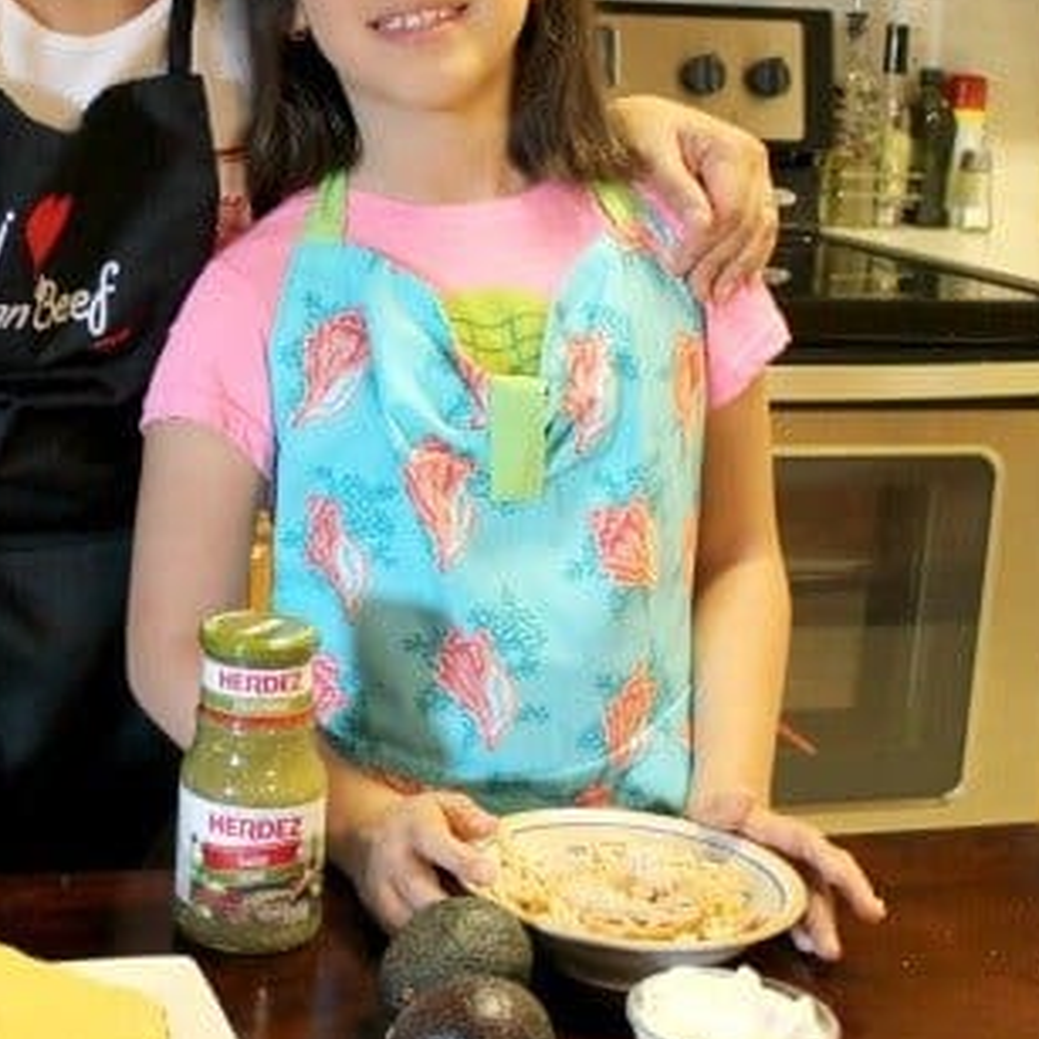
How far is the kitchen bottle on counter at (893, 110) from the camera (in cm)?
298.8
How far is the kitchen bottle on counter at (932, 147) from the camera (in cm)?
301.2
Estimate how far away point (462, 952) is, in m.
0.910
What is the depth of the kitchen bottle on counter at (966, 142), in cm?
298.8
